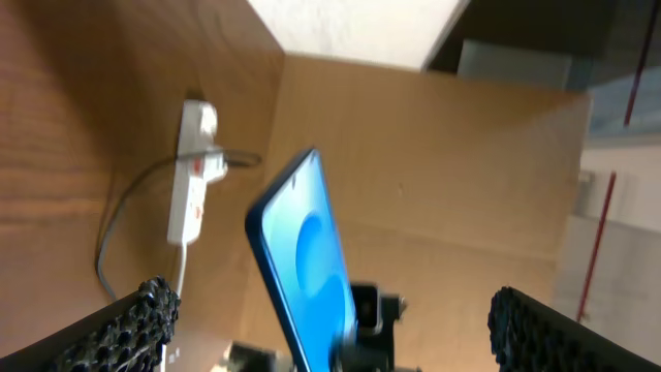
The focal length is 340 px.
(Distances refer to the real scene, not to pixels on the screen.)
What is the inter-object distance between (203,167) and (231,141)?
0.218m

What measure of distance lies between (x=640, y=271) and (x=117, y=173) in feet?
10.897

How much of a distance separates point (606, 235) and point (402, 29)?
275.2 centimetres

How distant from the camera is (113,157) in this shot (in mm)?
356

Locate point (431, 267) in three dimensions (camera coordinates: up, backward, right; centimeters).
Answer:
(-20.5, -85.2, 24.8)

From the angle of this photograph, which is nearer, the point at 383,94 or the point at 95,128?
the point at 95,128

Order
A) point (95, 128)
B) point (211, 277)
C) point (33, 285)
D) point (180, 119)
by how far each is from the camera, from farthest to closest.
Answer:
point (211, 277)
point (180, 119)
point (95, 128)
point (33, 285)

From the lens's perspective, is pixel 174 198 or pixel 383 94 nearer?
pixel 174 198

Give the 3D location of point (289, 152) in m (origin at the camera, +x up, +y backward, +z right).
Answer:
(0.091, -0.898, -0.116)

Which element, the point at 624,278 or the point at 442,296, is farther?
the point at 624,278

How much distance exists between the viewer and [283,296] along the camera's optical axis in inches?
6.04

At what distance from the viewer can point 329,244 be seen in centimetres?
21.0

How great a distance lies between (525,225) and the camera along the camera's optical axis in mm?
812

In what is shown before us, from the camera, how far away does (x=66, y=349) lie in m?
0.061

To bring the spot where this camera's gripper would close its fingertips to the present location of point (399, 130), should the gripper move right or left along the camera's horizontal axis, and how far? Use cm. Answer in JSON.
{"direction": "right", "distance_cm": 16.8}

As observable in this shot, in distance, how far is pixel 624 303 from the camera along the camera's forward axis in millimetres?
2477

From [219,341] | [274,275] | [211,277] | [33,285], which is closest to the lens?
[274,275]

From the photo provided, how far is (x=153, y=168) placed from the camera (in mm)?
429

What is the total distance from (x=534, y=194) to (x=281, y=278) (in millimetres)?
831

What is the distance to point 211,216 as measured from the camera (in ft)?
2.060

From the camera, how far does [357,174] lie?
2.859 ft

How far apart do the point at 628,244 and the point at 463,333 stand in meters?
2.459

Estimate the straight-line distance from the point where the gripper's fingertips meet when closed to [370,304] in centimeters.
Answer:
22.2

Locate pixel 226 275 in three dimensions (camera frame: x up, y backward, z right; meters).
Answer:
(-0.203, -0.765, -0.244)

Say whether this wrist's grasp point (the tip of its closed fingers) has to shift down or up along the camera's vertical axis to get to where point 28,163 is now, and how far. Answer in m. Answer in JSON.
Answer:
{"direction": "up", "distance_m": 0.052}

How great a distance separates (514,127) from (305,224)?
796 millimetres

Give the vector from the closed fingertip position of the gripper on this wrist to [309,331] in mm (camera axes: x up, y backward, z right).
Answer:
(-45, -87, -12)
